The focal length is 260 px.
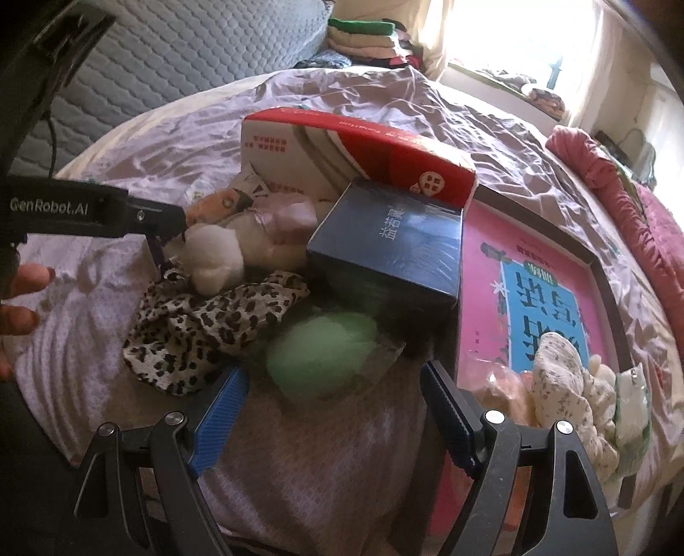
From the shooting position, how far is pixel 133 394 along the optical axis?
0.340ft

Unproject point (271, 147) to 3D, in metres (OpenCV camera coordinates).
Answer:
(-0.048, -0.106, 0.168)

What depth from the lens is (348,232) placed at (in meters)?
0.126

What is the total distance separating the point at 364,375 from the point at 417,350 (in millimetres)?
38

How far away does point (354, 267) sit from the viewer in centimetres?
11.6

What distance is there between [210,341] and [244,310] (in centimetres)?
2.1

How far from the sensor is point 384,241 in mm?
124

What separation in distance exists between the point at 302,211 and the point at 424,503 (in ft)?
0.517

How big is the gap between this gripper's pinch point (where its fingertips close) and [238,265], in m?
0.074

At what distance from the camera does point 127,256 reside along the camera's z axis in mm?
155

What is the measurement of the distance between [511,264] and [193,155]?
1.195ft

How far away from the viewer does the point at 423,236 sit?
127mm

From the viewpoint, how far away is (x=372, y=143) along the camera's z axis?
0.490 ft

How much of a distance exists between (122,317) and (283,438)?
0.127 m

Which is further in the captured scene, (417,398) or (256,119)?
(256,119)

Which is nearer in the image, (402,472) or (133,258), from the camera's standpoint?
(402,472)

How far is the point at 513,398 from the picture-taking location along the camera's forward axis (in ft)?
0.263

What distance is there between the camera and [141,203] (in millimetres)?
100

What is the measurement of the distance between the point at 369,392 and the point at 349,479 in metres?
0.047

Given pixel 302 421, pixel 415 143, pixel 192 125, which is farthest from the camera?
pixel 192 125

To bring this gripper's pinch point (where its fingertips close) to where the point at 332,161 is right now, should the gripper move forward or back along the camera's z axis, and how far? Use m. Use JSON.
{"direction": "forward", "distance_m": 0.033}

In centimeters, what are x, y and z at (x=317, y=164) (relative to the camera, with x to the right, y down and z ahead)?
(-1.3, -8.8, 16.6)

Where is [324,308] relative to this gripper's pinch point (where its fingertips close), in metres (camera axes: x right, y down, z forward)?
(-0.007, -0.029, 0.002)

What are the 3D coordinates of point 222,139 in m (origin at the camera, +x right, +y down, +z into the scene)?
(-0.157, -0.209, 0.293)

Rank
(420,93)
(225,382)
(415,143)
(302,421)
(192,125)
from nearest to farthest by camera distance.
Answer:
(225,382) → (302,421) → (415,143) → (192,125) → (420,93)

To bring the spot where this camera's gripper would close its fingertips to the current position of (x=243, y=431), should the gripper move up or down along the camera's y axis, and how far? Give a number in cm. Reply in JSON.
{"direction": "down", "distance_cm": 3.0}

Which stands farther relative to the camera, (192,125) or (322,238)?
(192,125)
